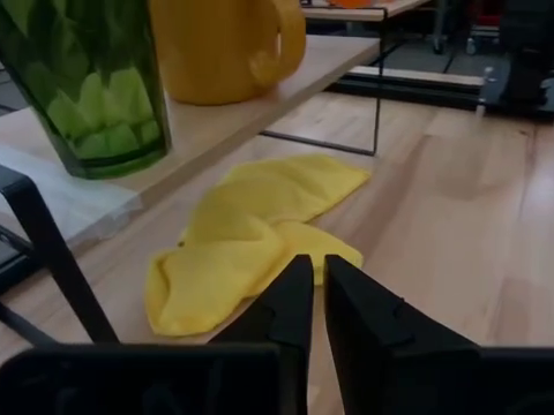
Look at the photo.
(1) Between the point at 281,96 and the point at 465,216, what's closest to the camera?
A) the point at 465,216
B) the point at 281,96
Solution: B
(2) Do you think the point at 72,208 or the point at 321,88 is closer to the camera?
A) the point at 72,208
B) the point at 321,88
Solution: A
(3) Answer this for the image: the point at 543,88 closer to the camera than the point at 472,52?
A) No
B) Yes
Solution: B
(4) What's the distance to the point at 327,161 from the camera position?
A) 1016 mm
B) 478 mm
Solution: B
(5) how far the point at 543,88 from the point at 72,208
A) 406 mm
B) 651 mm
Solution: B
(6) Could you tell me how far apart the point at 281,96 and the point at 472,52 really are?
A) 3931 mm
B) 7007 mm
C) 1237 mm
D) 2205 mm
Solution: A
